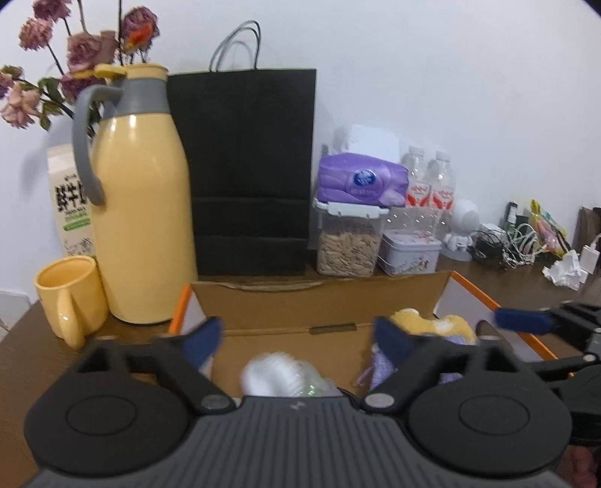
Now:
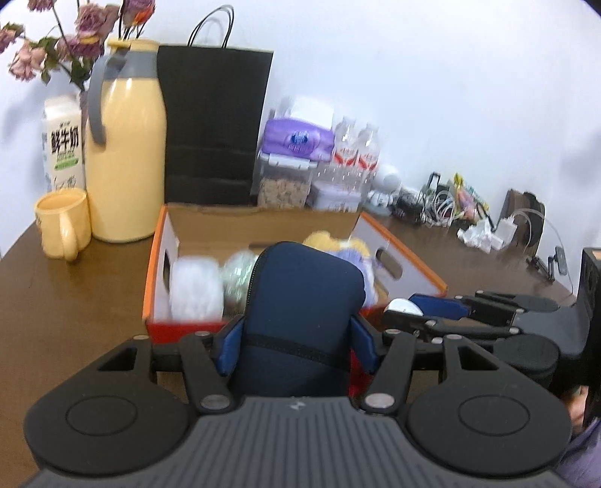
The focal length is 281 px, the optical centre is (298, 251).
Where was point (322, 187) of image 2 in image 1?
[396, 238]
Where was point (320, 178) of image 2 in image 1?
[391, 225]
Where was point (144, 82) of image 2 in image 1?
[153, 118]
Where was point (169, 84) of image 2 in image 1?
[192, 120]
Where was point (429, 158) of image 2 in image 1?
[504, 187]
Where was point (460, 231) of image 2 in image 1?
[546, 269]
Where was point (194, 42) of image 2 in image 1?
[219, 69]
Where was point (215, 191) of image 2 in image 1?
[263, 251]
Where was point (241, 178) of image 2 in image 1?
[294, 234]
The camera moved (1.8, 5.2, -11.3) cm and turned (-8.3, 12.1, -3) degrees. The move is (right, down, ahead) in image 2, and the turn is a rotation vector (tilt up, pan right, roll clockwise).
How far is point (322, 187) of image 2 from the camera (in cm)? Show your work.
Match in image 1: (396, 238)
Lens distortion: small
With the camera's turn undone = (396, 238) rotated by (8.3, -12.1, 3) degrees = (336, 202)
Parallax in y = 202 − 187 = 15 px
Pixels from centre = 202 − 251 = -49 px
Depth = (focal length × move down − pixels from centre × move ahead) / parallax = (281 × 5.2 − (-49) × (-11.3)) / 15 = (1461.2 − 553.7) / 15 = 907.5 / 15 = 60.5 cm
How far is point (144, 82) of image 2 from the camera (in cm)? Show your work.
Match in image 1: (153, 118)
Lens distortion: too large to triangulate
Depth ≈ 30.6 cm
